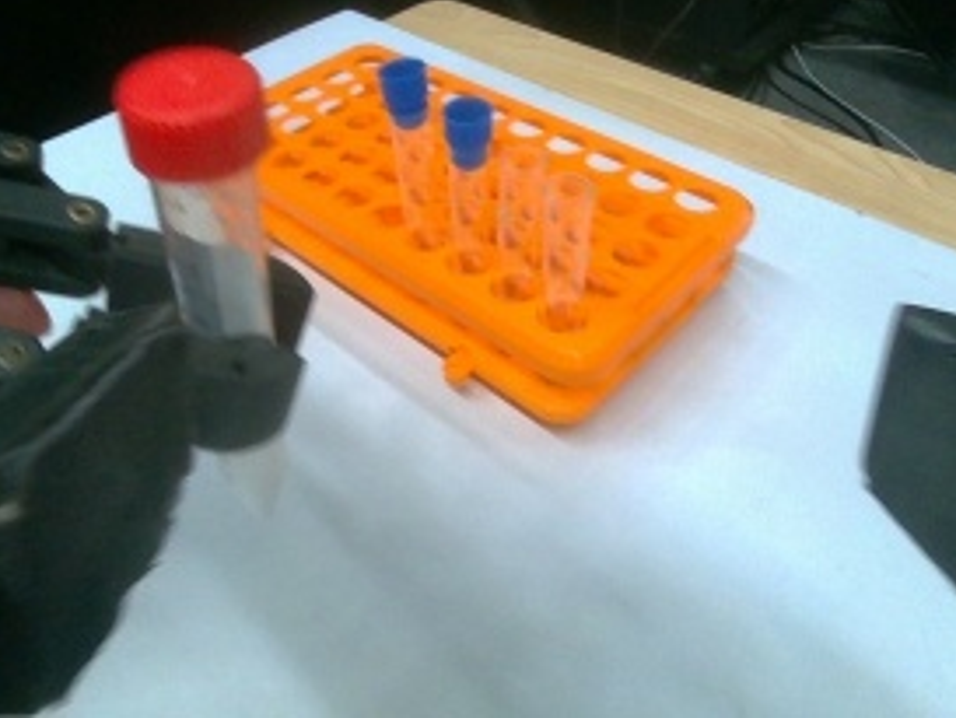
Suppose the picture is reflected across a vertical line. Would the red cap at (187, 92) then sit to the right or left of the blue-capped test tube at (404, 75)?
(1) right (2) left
(1)
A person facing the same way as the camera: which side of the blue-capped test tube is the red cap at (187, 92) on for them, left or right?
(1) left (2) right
(1)
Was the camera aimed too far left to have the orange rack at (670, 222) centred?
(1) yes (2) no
(1)
